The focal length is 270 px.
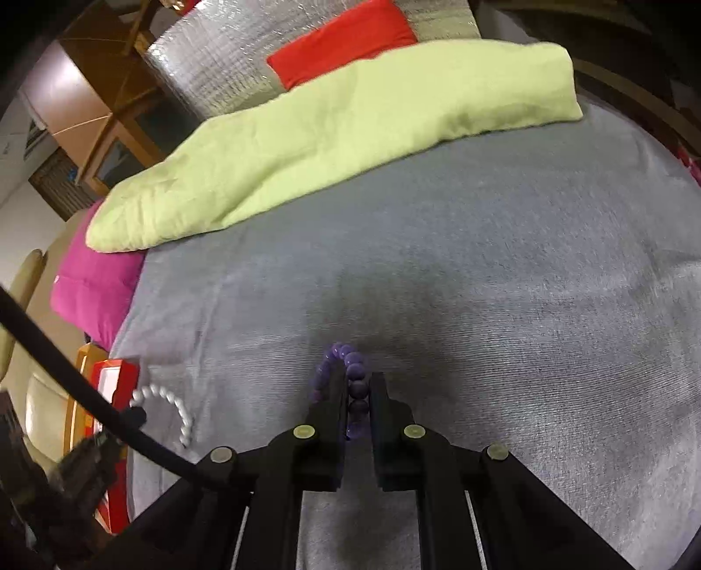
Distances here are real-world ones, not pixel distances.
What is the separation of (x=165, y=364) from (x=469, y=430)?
0.32 meters

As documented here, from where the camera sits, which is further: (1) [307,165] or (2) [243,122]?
(2) [243,122]

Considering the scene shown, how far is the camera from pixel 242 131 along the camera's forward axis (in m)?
0.29

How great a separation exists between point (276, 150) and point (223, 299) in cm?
18.9

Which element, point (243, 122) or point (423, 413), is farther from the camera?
point (243, 122)

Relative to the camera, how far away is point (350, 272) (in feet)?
0.66

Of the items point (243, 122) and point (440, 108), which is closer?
point (440, 108)

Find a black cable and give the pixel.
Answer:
(87, 395)

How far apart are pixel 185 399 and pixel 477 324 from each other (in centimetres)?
26.1

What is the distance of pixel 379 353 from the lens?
0.16 meters

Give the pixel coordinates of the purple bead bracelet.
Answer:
[351, 364]

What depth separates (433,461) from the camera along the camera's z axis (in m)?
0.06

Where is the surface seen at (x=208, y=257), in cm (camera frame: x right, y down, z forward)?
(-20.3, -7.2, 33.2)

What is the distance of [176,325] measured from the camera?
0.953 feet

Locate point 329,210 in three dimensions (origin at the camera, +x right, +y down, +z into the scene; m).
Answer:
(-0.025, -0.099, 0.258)

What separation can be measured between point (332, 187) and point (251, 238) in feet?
0.37

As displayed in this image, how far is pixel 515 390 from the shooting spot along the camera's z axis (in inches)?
4.56

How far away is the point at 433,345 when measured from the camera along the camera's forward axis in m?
0.15

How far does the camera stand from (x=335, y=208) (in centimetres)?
25.5
